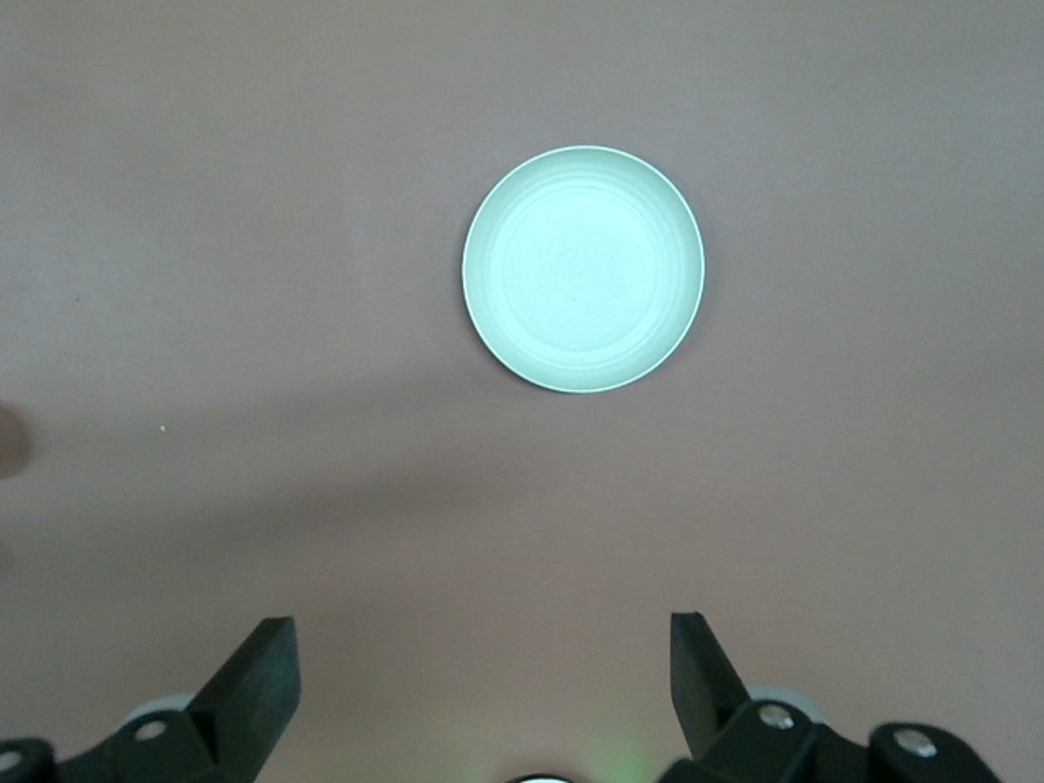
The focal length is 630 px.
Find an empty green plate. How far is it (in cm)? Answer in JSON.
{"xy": [583, 269], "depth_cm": 59.6}
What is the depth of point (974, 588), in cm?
67.5
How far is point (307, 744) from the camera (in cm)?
67.0
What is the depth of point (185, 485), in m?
0.619
